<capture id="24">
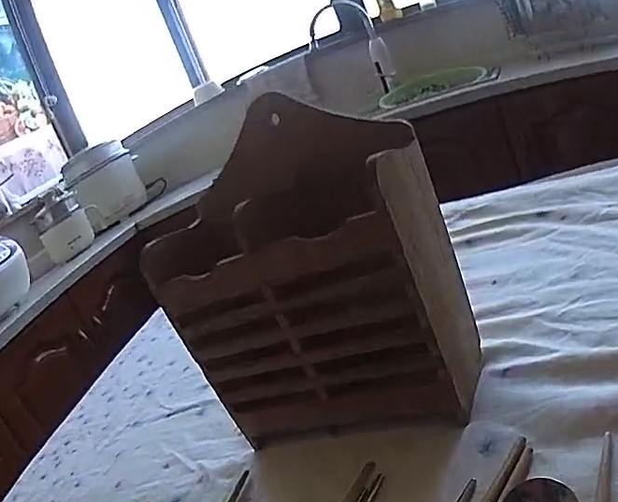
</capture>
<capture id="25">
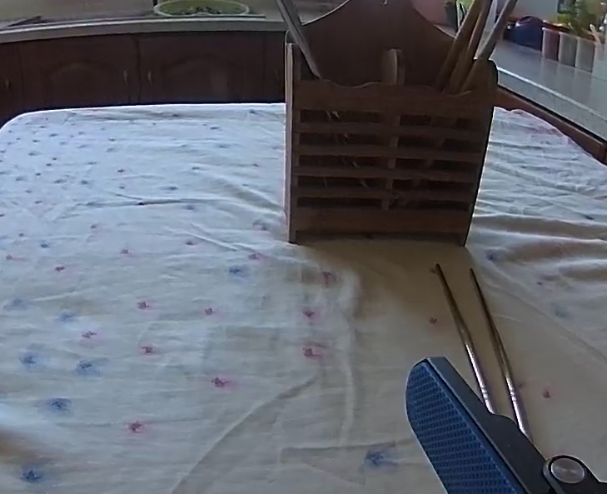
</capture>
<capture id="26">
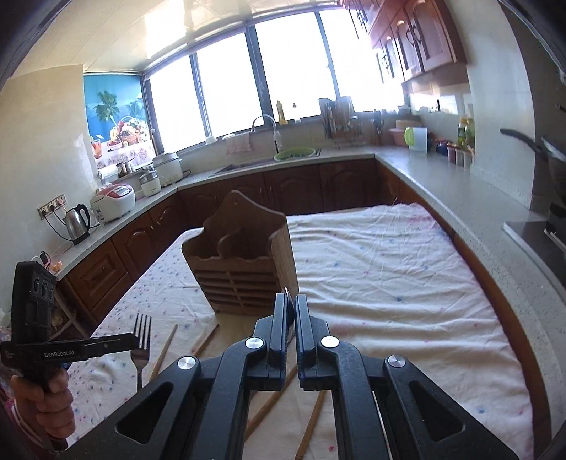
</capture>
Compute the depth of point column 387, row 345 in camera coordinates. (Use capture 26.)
around 0.23m
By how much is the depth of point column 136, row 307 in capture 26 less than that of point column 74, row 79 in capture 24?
2.01m
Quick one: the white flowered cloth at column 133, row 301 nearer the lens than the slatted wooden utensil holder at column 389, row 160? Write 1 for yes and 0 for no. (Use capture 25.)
1
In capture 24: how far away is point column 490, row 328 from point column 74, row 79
around 2.53m
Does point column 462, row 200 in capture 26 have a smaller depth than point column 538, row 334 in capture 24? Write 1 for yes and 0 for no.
0
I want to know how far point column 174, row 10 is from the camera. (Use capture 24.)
around 2.16m
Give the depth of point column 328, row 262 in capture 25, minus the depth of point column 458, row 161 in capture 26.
-0.37m
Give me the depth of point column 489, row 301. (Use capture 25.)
around 0.32m
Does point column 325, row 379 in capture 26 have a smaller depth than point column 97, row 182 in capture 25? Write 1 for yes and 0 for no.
1
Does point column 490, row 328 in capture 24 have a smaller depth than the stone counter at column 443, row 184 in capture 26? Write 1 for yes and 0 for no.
1
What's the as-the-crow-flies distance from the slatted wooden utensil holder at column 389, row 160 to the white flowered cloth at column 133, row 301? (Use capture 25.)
around 0.19m
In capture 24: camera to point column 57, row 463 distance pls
around 0.47m
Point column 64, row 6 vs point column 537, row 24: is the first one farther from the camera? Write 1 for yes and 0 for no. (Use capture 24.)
1
